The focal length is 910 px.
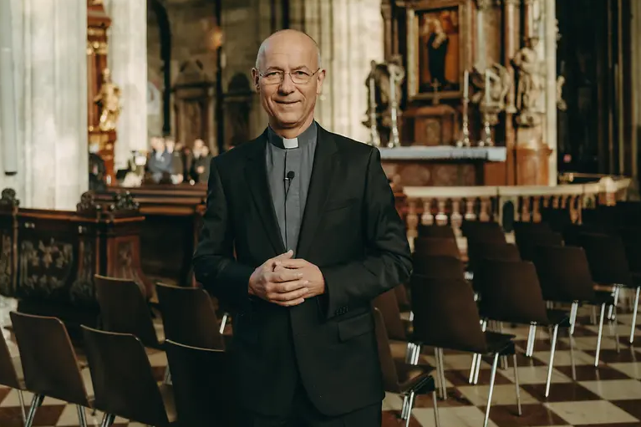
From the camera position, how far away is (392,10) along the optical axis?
18.3 metres

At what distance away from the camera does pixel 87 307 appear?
7.46m

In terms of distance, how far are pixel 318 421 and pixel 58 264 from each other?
5.59 metres

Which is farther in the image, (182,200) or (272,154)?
(182,200)

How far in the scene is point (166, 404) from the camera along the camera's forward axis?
400 centimetres

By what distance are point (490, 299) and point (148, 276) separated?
14.0 feet

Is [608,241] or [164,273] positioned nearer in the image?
[608,241]

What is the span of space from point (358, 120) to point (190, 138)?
5229 mm

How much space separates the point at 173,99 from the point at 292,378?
77.7 ft

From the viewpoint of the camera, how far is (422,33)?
1798 centimetres

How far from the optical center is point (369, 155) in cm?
269

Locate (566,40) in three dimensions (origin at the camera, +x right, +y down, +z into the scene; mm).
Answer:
(7481, -5269, 27815)

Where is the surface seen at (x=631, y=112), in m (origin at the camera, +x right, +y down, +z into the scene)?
(7.61, -2.48, 22.40)

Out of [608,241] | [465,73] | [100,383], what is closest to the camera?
[100,383]

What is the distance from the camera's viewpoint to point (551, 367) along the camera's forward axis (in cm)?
624

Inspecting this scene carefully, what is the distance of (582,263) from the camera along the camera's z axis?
6904 millimetres

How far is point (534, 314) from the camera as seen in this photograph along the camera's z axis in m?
6.12

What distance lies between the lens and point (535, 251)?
7.13 m

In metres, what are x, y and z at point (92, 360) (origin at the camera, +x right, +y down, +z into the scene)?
(-1.02, 0.66, 4.06)

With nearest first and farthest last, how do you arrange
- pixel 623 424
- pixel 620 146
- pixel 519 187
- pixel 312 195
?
pixel 312 195
pixel 623 424
pixel 519 187
pixel 620 146

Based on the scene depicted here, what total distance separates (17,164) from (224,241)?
269 inches

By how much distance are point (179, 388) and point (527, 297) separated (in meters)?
3.22

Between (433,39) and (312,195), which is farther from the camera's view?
(433,39)
